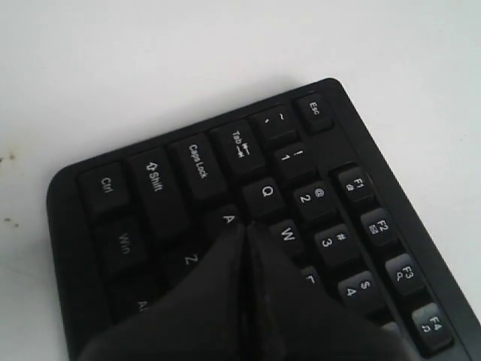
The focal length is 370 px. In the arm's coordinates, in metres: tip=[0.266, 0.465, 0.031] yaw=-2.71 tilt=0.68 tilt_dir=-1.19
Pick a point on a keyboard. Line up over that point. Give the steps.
Keyboard: at (293, 162)
Spot straight below the gripper: (237, 274)
Offset right in the picture ≈ 0.021 m
Offset up in the picture ≈ 0.046 m
Picture right, in the arm's axes = (cos(yaw), sin(yaw)) = (cos(-2.71), sin(-2.71)) = (-0.908, -0.418)
Picture up, in the arm's axes = (-sin(yaw), cos(yaw)) = (0.418, -0.908)
Move = offset right × picture right + offset up × picture up = 0.021 × (-0.908, -0.418) + 0.046 × (0.418, -0.908) = (0.000, -0.051) m
Goal = tip + move = (0.266, 0.465) + (0.000, -0.051) = (0.266, 0.414) m
Distance to move = √(0.000² + (-0.051)²) = 0.051 m
Lined up already (within 0.02 m)? 0.051 ≥ 0.02, so no
